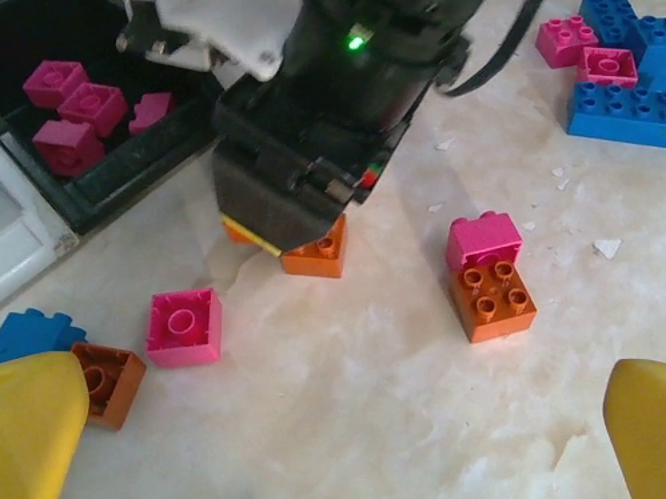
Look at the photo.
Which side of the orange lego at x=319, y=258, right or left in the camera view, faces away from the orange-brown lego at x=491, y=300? left
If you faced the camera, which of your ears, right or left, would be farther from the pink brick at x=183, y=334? left
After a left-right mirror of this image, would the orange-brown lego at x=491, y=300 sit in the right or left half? left
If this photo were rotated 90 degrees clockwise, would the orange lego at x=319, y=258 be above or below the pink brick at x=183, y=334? below
